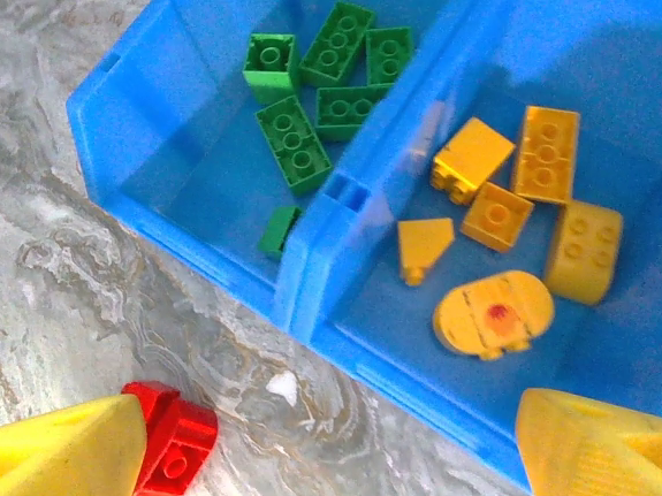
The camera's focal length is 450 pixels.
nearer item, the point at (430,216) vs the bright blue plastic tray near (307,273) = The bright blue plastic tray near (307,273).
nearer item, the point at (154,29) vs the point at (169,348) = The point at (154,29).
nearer item, the point at (236,479) vs the point at (50,221) = The point at (236,479).
nearer item, the point at (534,94) vs the point at (654,228) = The point at (654,228).
estimated 3D distance, the point at (154,29) to the point at (50,221) = 182 mm.
